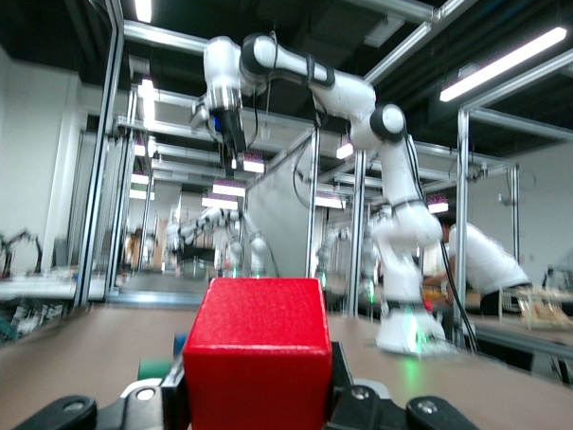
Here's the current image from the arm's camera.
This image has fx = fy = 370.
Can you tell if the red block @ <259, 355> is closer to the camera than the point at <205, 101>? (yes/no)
Yes
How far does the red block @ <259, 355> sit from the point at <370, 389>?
Approximately 1.5 inches
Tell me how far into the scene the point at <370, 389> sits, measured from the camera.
Approximately 4.6 inches
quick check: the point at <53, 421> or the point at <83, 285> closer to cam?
The point at <53, 421>
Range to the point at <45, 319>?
Approximately 45.2 inches
